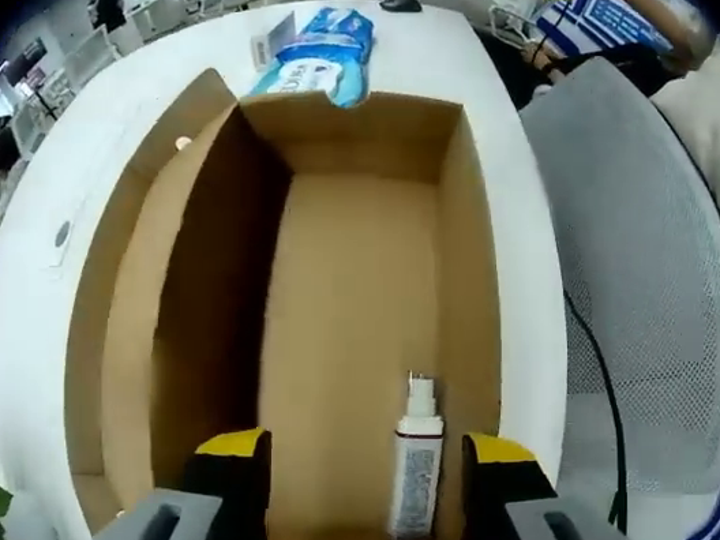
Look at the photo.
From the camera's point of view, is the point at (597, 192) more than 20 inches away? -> Nope.
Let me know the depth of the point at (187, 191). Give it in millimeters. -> 135 millimeters.
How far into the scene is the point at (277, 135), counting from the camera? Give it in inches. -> 8 inches.
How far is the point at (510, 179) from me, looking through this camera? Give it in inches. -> 10 inches.
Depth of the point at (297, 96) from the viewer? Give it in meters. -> 0.16 meters.
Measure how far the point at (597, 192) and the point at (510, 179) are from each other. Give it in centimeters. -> 10 centimeters.
